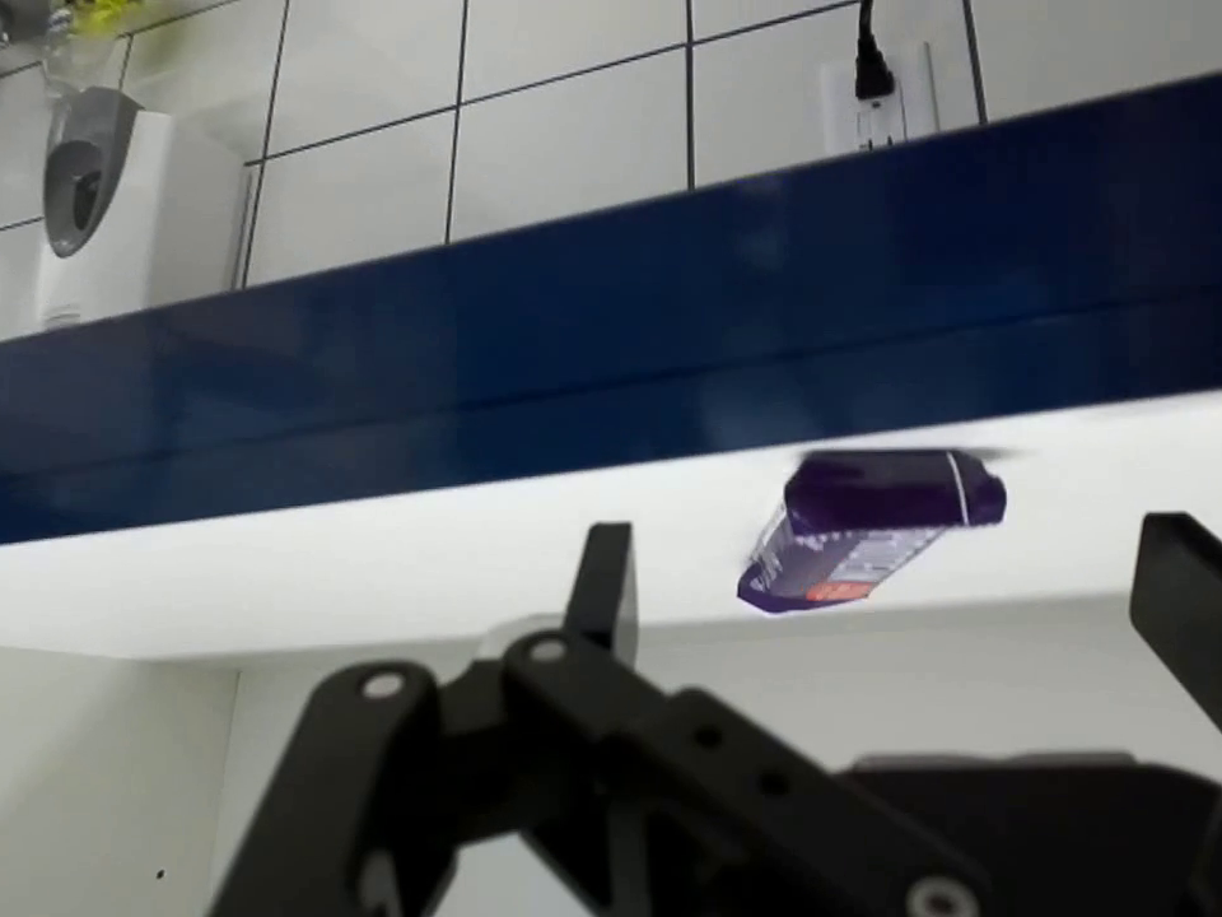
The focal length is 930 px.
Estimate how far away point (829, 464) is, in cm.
21.4
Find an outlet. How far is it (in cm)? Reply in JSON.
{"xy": [868, 125], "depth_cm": 62.2}
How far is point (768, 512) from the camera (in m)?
0.271
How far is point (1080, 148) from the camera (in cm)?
21.2
